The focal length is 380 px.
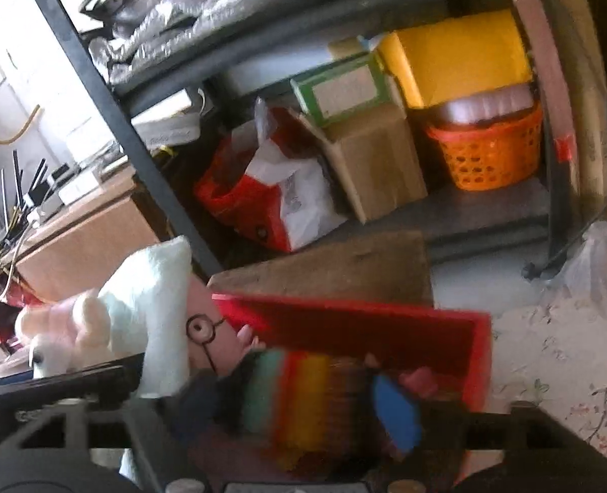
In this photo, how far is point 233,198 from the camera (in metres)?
0.56

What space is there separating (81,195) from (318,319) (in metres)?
0.60

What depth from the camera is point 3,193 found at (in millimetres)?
888

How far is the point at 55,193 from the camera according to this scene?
0.68 metres

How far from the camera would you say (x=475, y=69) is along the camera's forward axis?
43.3 centimetres

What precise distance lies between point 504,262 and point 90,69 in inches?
26.34

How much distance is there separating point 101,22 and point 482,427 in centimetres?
57.4

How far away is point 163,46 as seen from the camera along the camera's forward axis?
0.38 metres

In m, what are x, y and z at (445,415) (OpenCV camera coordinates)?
(0.035, 0.040, 0.080)

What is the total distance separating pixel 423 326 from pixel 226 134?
0.62 meters

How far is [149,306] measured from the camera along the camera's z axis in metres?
0.20

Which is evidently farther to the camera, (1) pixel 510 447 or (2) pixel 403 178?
(2) pixel 403 178

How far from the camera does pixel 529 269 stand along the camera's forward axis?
0.53 metres

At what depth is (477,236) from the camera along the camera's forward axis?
1.717ft

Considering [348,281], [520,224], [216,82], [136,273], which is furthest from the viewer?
[216,82]

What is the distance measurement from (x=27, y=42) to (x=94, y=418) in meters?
1.03

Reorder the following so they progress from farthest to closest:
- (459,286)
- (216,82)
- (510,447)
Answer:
(216,82)
(459,286)
(510,447)

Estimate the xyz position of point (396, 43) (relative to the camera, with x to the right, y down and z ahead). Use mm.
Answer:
(121, -268, 432)

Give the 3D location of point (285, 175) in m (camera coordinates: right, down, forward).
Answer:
(-0.027, -0.110, 0.580)

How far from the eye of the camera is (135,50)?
1.302ft

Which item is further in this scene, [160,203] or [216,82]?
[216,82]

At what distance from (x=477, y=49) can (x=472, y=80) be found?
0.05 metres
